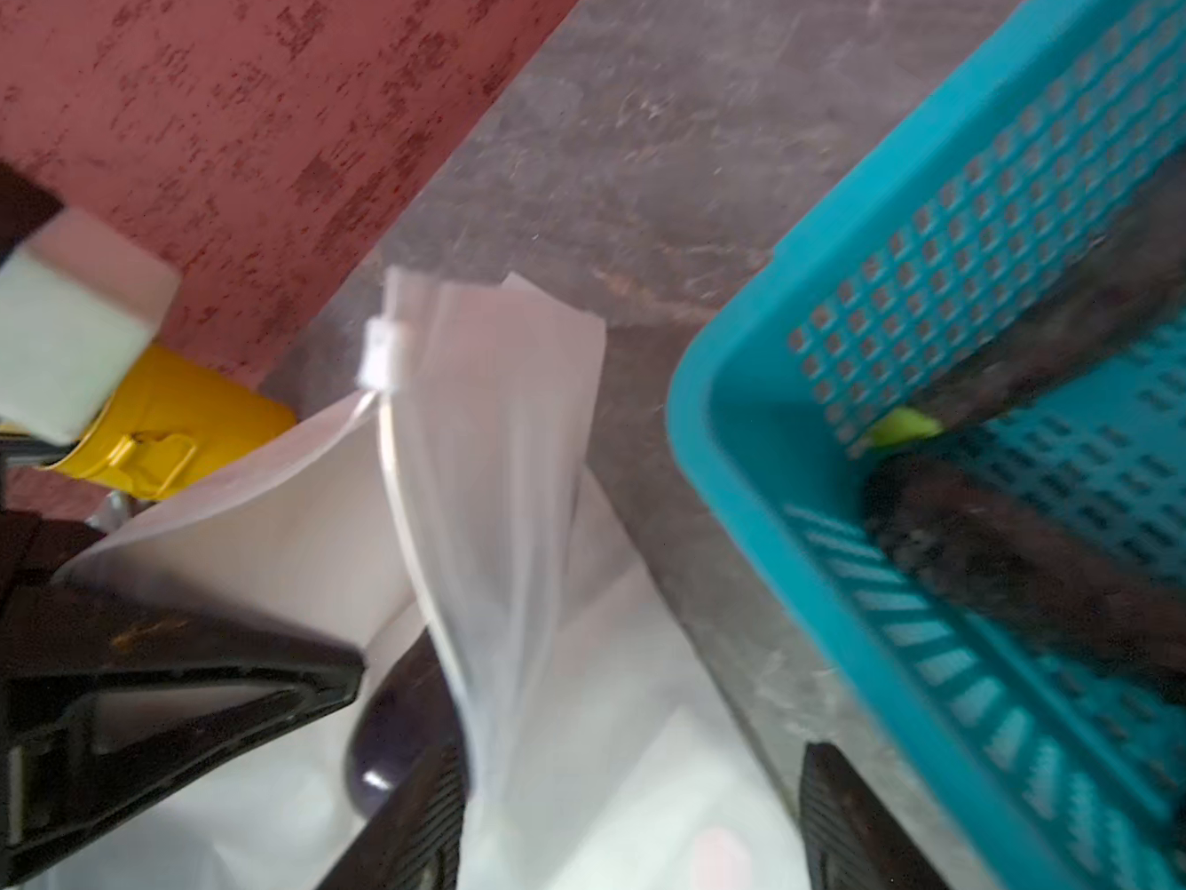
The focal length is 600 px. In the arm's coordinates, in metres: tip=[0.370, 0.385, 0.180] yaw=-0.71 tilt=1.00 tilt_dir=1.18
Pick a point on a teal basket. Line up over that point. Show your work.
Teal basket: at (738, 473)
Where the gripper would land: (819, 774)
Gap right in the image ≈ 0.007 m (measured parallel to the ground, though from here the point appears left of the landing spot)
Gap up in the image ≈ 0.072 m
Image right, in the arm's axes = (cos(yaw), sin(yaw)) = (cos(-0.71), sin(-0.71)) = (0.758, -0.652)
Image up, in the arm's axes = (-sin(yaw), cos(yaw)) = (0.652, 0.758)
Move = gap right × image right + gap up × image up = 0.007 × (0.758, -0.652) + 0.072 × (0.652, 0.758) = (0.052, 0.050) m
Target = tip + move = (0.370, 0.385) + (0.052, 0.050) = (0.422, 0.435) m
Distance to move = √(0.052² + 0.050²) = 0.072 m
Lined up already (within 0.02 m)? 0.072 ≥ 0.02, so no
